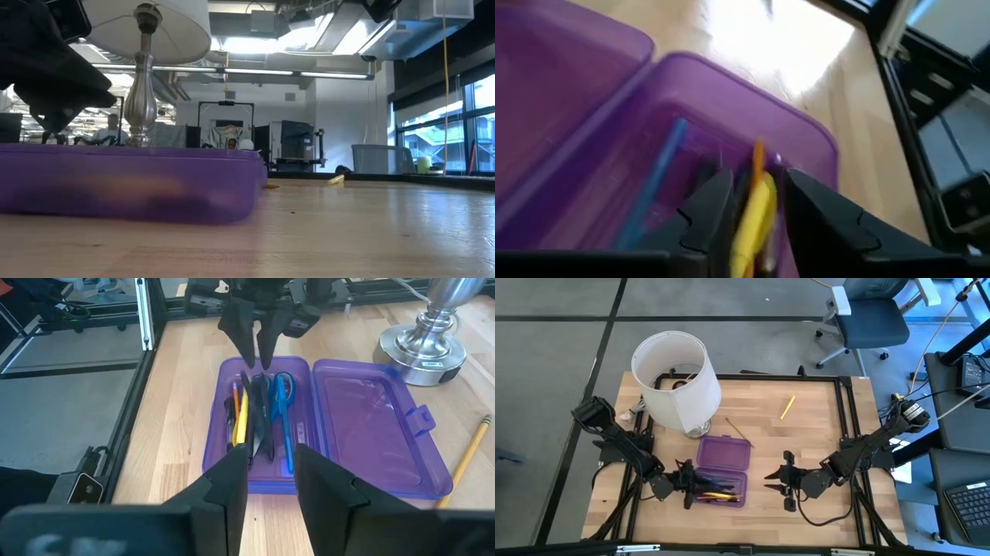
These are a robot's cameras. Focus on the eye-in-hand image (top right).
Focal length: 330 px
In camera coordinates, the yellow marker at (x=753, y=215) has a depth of 199 mm.
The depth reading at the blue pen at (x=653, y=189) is 199 mm.
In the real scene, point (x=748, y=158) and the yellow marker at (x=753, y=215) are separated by 59 mm, point to point.
